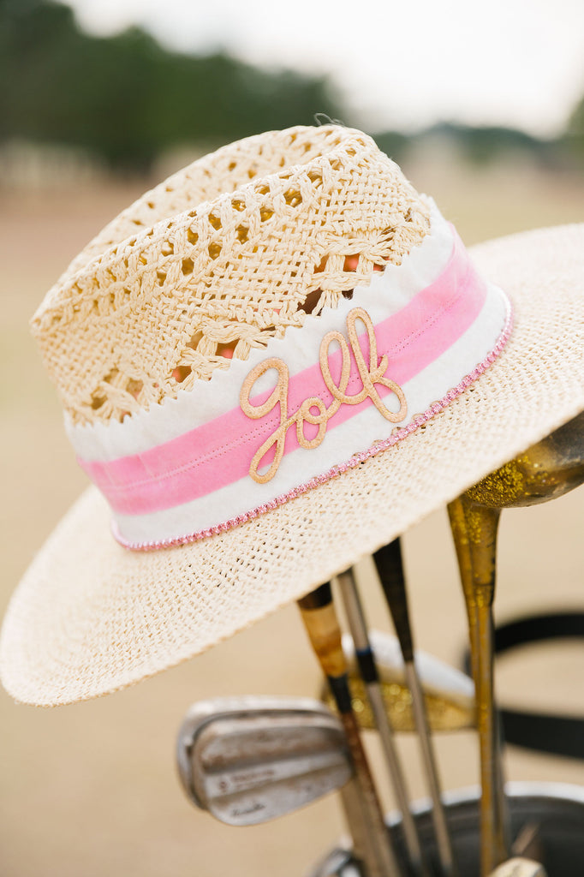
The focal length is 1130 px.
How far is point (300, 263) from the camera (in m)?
0.43
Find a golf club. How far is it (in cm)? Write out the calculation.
Position in the image: (267, 761)
Edge pixels: (178, 736), (355, 784)
Size in pixels = √((355 - 178)² + (784 - 736)²) = 183 px
Actual size ≈ 8.7 cm
Depth = focal length · actual size / size in pixels = 1130 · 8.7 / 183 = 53.7 cm
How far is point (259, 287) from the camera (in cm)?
42.9
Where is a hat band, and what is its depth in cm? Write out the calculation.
Position in the image: (306, 403)
Edge pixels: (114, 519), (497, 288)
Size in pixels = √((497 - 114)² + (519 - 288)²) = 447 px
Actual size ≈ 17.4 cm
Depth = focal length · actual size / size in pixels = 1130 · 17.4 / 447 = 44.0 cm
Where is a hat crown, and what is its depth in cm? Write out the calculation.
Position in the image: (222, 265)
Edge pixels: (50, 367), (394, 164)
Size in pixels = √((394 - 50)² + (367 - 164)²) = 399 px
Actual size ≈ 15.5 cm
Depth = focal length · actual size / size in pixels = 1130 · 15.5 / 399 = 43.9 cm
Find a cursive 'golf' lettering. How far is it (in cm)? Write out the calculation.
Position in the image: (315, 402)
Edge pixels: (250, 466), (385, 355)
Size in pixels = √((385 - 250)² + (466 - 355)²) = 175 px
Actual size ≈ 6.7 cm
Depth = focal length · actual size / size in pixels = 1130 · 6.7 / 175 = 43.3 cm
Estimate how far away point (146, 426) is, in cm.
45.4
